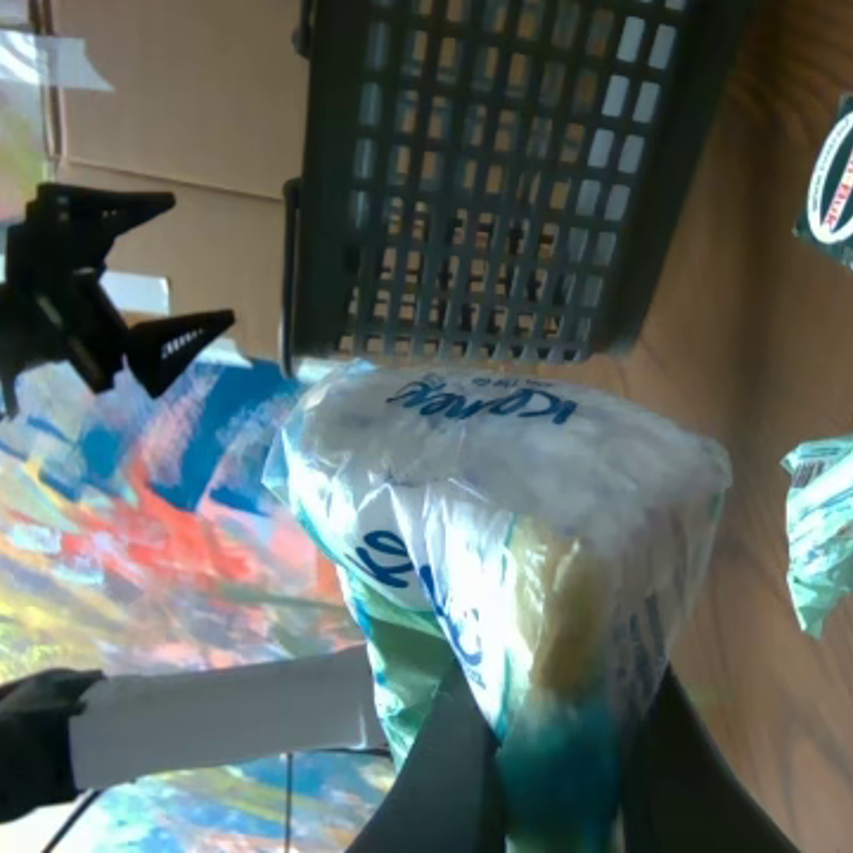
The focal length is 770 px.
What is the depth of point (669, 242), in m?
0.592
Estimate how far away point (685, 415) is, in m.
0.514
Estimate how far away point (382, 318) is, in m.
0.577
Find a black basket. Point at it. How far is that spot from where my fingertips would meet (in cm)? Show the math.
Where the fingertips would meet: pixel (536, 705), depth ≈ 9.5 cm
Black basket: pixel (510, 114), depth ≈ 50.6 cm
Ahead = object depth - fingertip depth = 50.6 - 9.5 = 41.1 cm
Right of the fingertips ≈ -1.8 cm
Down from the fingertips ≈ -23.8 cm
Distance = √(ahead² + right² + down²) = √(41.1² + (-1.8)² + (-23.8)²) = 47.5 cm
